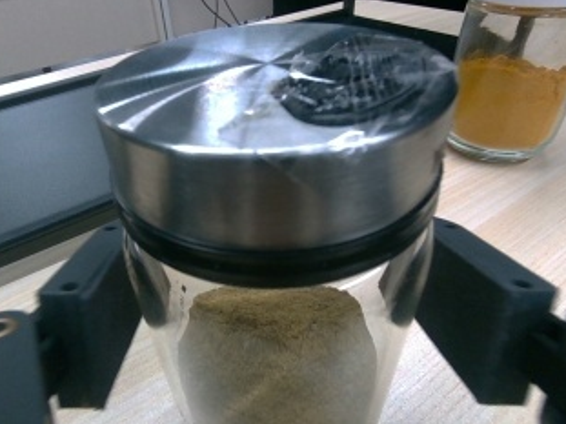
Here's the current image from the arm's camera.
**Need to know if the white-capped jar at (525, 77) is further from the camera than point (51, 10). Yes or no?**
no

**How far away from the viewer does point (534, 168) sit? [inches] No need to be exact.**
Estimated at 8in.

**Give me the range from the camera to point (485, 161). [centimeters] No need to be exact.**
Close to 21cm.

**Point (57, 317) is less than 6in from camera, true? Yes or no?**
yes

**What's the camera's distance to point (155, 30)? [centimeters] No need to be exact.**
Looks like 147cm.

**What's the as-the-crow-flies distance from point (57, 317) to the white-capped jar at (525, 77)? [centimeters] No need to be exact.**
About 20cm apart.

